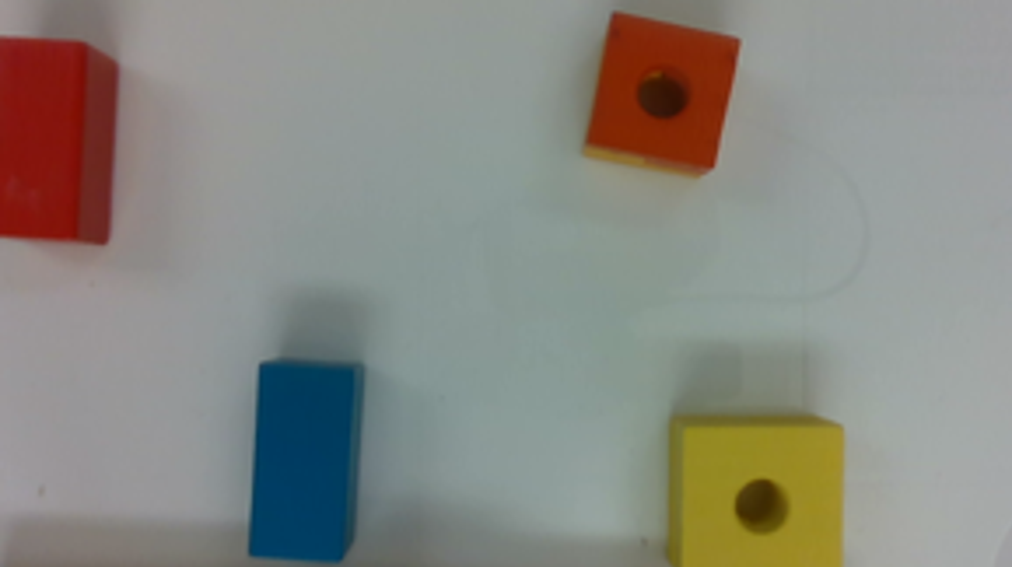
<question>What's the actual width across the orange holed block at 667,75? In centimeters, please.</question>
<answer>3.9 centimeters</answer>
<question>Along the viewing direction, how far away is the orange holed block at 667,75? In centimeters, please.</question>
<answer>33.4 centimeters</answer>
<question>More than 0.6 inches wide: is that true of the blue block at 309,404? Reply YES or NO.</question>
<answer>YES</answer>
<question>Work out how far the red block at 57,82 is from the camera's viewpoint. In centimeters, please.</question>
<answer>32.3 centimeters</answer>
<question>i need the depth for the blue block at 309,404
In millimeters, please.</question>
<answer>329 millimeters</answer>
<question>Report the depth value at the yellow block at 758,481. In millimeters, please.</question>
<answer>347 millimeters</answer>
